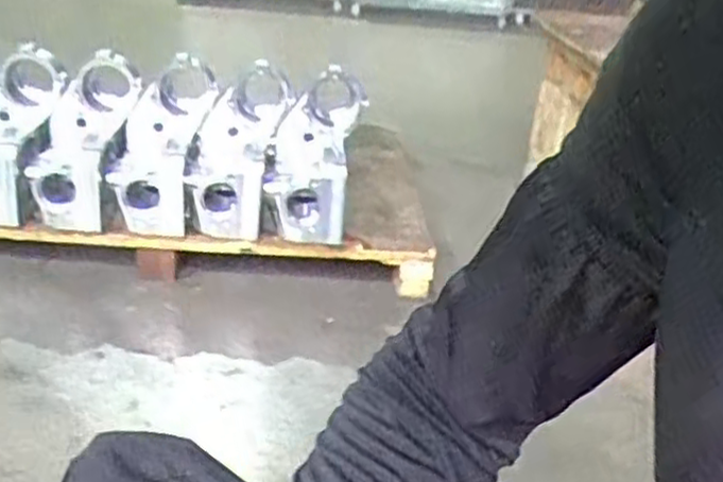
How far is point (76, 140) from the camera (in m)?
1.669
